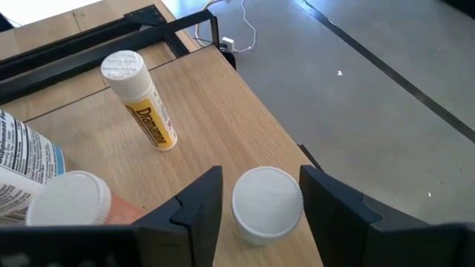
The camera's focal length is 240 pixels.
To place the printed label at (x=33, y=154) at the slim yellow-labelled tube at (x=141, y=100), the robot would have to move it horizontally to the right in the image.
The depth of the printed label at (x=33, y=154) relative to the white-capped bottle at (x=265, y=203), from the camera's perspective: farther.
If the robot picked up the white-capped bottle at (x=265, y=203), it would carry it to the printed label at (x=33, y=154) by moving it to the left in the frame.
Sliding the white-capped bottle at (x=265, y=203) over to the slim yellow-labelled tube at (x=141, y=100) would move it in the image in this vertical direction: up.
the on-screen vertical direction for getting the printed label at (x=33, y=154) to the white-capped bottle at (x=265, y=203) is down
